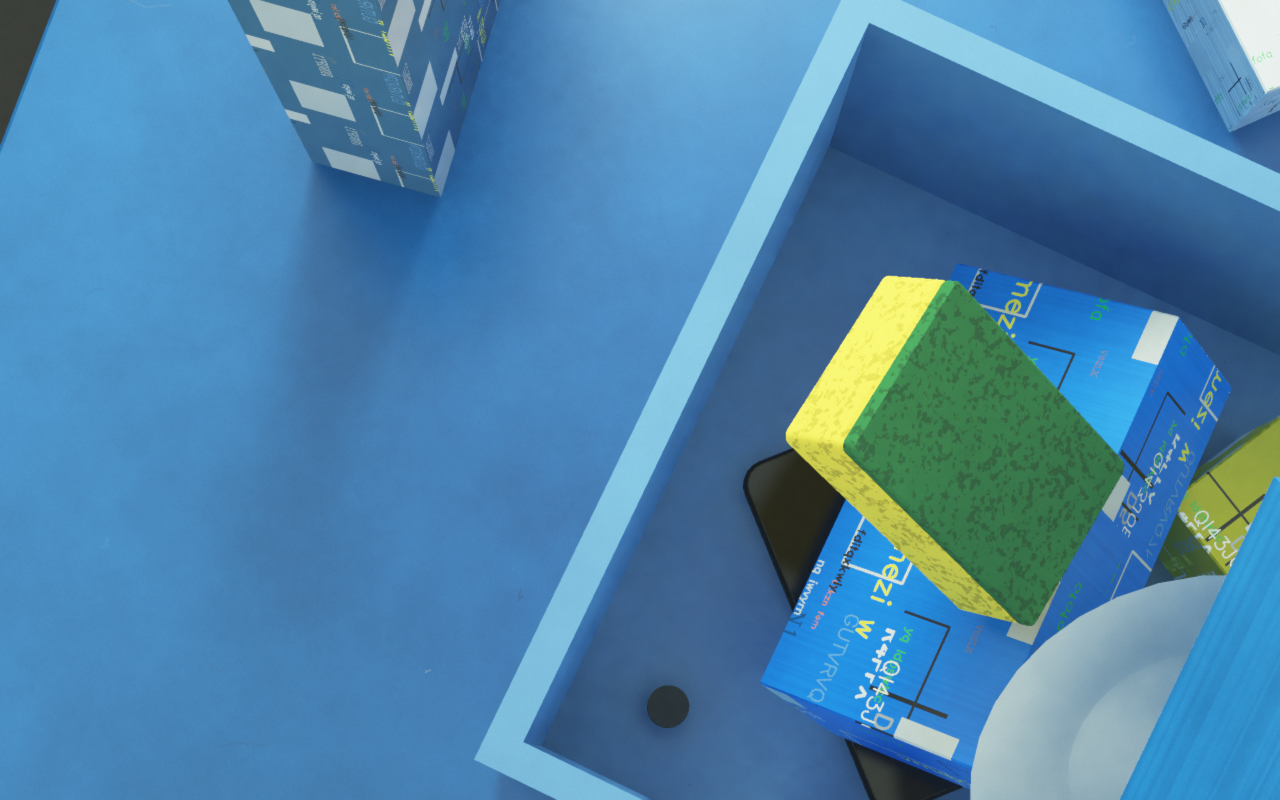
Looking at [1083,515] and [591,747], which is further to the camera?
[591,747]

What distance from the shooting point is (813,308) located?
38.50 inches

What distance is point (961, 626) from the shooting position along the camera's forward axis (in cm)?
84.7

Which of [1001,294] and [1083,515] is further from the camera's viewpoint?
[1001,294]

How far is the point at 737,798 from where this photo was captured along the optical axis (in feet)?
3.107

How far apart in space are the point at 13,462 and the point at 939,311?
0.411m

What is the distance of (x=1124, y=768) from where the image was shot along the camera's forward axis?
833mm

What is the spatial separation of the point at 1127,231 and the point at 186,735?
16.71 inches

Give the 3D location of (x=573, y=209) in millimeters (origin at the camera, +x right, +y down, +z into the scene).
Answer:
(-28, -80, 987)

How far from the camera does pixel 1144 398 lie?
0.849 meters

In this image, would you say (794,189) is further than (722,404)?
No

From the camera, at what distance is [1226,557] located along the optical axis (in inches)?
35.10

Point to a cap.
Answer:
(668,706)

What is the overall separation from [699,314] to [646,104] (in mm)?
210

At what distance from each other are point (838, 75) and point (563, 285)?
0.660 ft

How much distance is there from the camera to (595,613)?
0.872 m

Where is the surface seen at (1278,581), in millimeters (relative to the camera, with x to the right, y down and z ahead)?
(190, 54, 701)

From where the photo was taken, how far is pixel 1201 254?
0.898 m
